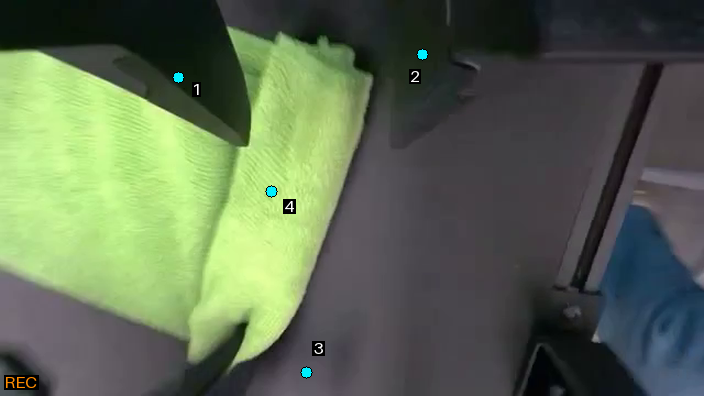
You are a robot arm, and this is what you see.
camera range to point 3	189 mm.
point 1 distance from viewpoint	66 mm.
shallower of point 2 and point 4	Point 2.
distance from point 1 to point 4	81 mm.
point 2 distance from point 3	174 mm.
